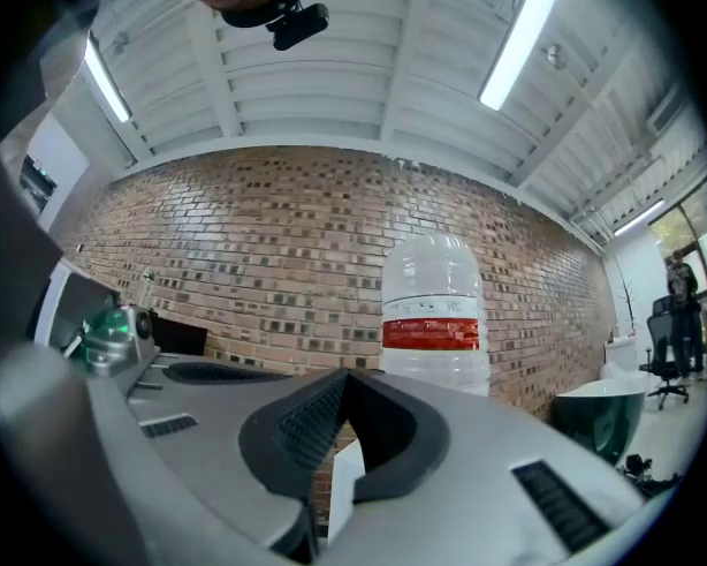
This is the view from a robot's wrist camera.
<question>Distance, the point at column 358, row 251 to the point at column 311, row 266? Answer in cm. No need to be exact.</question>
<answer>25 centimeters</answer>
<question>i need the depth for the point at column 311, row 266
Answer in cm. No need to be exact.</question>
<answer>83 centimeters</answer>
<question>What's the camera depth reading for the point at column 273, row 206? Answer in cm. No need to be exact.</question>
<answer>92 centimeters</answer>
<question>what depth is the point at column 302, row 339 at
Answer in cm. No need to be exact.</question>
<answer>71 centimeters</answer>
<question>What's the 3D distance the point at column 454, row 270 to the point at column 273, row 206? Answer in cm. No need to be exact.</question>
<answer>100 centimeters</answer>
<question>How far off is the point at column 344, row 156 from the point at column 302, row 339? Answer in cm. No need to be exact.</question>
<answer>131 centimeters</answer>
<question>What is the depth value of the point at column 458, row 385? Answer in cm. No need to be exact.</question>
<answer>25 centimeters</answer>
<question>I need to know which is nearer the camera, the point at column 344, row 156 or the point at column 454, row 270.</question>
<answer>The point at column 454, row 270</answer>
